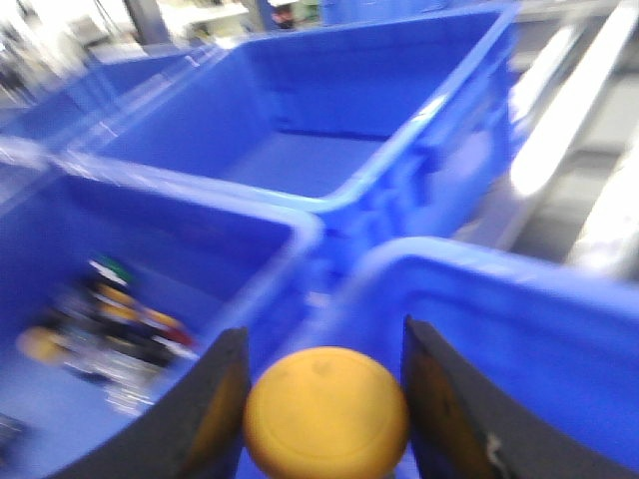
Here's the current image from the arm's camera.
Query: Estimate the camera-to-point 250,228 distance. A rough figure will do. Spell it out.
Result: thirty-seven centimetres
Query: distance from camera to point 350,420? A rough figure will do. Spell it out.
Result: nine centimetres
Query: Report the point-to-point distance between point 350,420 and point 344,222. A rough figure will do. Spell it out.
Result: twenty-five centimetres
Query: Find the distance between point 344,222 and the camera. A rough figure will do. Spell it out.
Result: thirty-four centimetres
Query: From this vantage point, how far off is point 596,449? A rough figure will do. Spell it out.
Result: twenty-eight centimetres
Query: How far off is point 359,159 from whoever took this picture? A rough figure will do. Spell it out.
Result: sixty-seven centimetres
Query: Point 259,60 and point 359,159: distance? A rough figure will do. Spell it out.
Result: twenty-two centimetres
